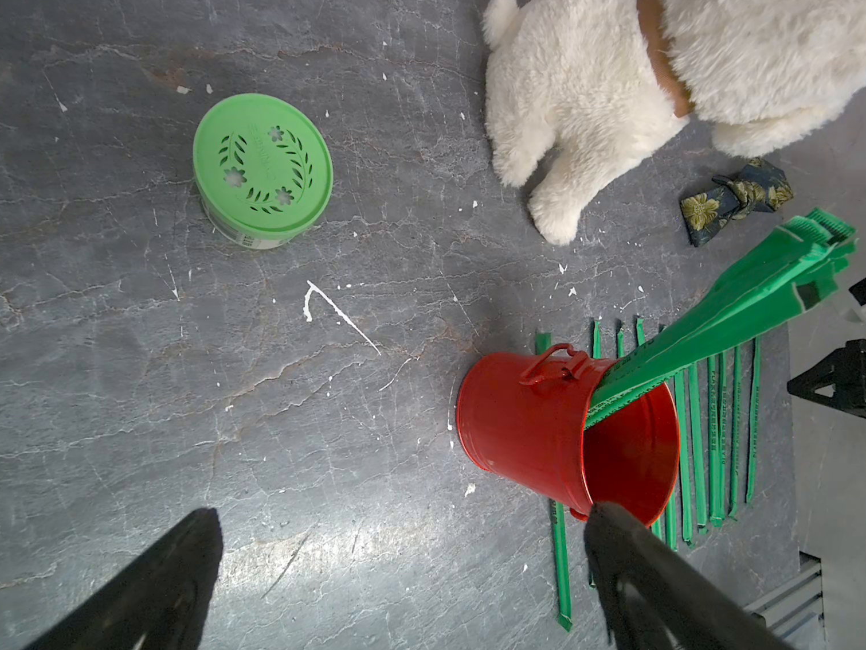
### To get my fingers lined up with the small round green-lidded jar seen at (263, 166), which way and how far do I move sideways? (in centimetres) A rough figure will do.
Close to 7 centimetres left.

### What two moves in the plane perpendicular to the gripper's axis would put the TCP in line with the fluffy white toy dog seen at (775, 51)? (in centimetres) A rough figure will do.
Move the gripper 20 centimetres right and 11 centimetres up.

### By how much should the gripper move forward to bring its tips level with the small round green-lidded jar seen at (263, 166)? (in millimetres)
Approx. 143 millimetres.

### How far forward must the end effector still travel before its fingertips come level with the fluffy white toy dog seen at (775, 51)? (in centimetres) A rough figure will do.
18 centimetres or so.

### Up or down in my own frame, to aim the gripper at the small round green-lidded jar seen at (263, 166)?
Shift up.

